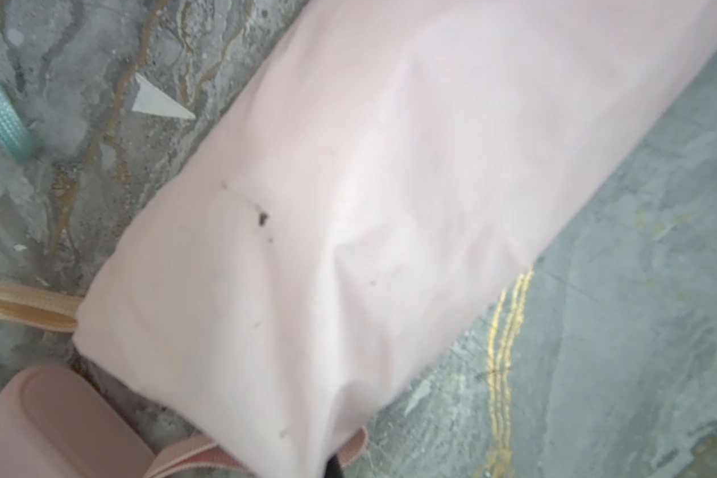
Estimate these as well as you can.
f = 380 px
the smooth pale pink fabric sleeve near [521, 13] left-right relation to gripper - Right.
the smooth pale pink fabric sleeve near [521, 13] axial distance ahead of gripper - 3 centimeters.
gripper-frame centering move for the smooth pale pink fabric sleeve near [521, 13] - Right: 4 centimeters; up: 9 centimeters.
